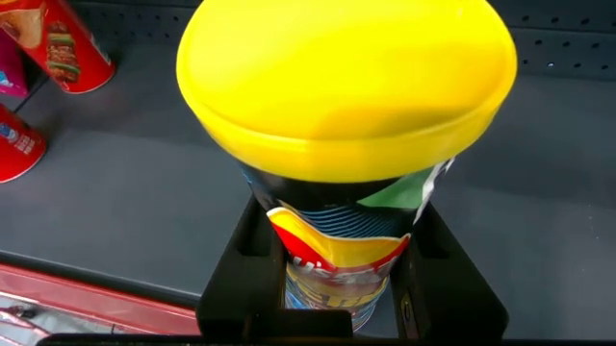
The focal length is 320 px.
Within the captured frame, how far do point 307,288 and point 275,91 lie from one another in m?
0.067

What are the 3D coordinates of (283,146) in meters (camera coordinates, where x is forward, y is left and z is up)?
(0.048, 0.004, 0.004)

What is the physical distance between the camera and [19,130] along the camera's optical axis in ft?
0.944

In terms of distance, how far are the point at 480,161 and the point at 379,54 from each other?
27.4 cm

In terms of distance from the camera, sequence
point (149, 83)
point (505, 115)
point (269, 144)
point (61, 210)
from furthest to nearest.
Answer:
point (149, 83) → point (505, 115) → point (61, 210) → point (269, 144)

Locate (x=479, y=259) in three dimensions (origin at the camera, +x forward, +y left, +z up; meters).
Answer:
(0.237, -0.127, -0.063)

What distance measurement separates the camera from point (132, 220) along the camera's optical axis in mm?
265

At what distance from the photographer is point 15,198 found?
0.282 m

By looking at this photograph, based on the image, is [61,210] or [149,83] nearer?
[61,210]

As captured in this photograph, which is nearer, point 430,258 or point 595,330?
point 430,258

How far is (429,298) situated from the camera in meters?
0.071

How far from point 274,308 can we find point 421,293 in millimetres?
33

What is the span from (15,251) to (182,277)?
14.1cm

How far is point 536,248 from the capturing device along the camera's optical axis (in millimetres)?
241

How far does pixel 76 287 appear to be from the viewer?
237 millimetres

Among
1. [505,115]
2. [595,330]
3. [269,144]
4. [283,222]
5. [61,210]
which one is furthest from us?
[505,115]

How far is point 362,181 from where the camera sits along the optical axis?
0.051m

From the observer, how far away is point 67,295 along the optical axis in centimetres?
24.0

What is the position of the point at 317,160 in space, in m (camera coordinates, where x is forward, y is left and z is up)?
(0.048, -0.001, 0.002)

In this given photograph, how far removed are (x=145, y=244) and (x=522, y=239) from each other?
0.294 m

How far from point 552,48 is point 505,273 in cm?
23.6

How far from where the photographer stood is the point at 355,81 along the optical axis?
0.169 feet

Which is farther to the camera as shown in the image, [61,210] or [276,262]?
[61,210]
